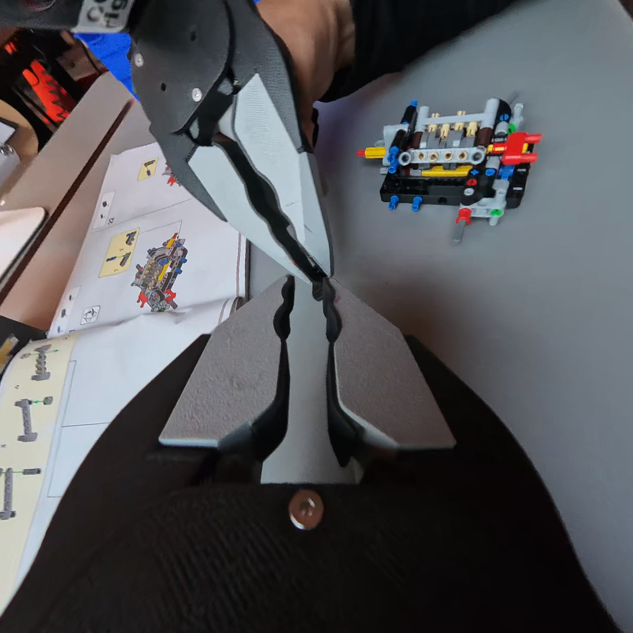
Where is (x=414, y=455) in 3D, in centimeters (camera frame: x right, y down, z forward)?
(2.1, 2.9, 6.4)

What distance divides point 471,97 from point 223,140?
0.207 meters

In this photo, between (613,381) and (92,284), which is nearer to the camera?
(613,381)

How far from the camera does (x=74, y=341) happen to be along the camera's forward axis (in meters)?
0.218

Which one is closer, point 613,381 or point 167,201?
point 613,381

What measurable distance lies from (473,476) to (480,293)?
13.2 cm

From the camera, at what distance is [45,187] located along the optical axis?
399 mm

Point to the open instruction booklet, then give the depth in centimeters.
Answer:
[151,259], 25.3 centimeters

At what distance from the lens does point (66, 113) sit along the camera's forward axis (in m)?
1.703

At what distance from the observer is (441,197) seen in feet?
0.630

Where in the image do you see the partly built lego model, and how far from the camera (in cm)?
(454,162), 17.6 cm

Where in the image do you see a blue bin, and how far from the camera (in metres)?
(108, 48), 0.320 metres

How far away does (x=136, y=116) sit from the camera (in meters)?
0.416

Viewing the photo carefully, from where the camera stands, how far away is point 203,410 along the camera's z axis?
0.071m

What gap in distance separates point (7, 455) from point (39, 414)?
0.032 m

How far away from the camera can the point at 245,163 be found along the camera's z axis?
0.532ft

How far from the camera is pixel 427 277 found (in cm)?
18.1

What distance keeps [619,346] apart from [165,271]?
0.292 meters

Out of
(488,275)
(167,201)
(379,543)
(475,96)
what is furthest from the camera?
(167,201)

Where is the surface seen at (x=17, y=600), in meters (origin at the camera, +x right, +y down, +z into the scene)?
(-0.045, 0.042, 0.044)
